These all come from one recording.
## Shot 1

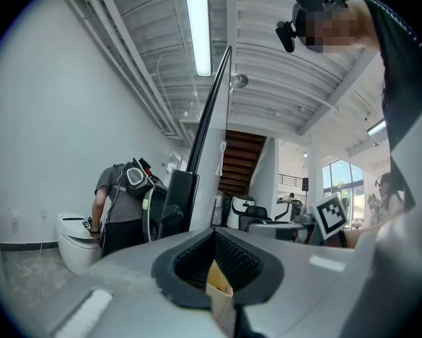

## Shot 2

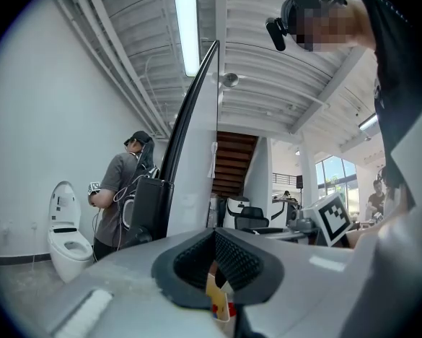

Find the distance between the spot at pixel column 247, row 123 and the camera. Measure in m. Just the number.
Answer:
1.99
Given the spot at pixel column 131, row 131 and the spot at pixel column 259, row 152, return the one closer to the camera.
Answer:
spot at pixel column 131, row 131
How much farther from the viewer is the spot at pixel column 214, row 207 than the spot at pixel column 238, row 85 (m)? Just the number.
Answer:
0.97
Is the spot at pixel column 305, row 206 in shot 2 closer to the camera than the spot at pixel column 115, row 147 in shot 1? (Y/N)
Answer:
N
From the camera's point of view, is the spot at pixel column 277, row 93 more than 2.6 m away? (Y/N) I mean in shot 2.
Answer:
N
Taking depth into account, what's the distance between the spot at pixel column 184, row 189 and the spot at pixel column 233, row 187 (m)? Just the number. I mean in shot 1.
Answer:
3.39
